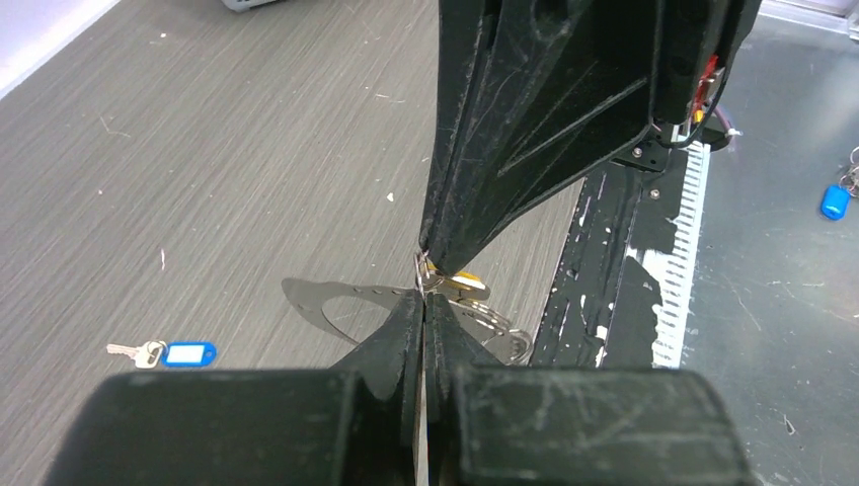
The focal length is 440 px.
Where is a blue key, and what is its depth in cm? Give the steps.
Pixel: (191, 353)
Edges: (162, 354), (216, 354)
Span in the image = 216 - 162 = 54 px
Real span ≈ 4.8 cm
Distance from the camera = focal length · real span / span in the image = 440 · 4.8 / 54 = 39.1 cm
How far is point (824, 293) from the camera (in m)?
0.430
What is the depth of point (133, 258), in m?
0.442
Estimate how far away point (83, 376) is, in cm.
38.7
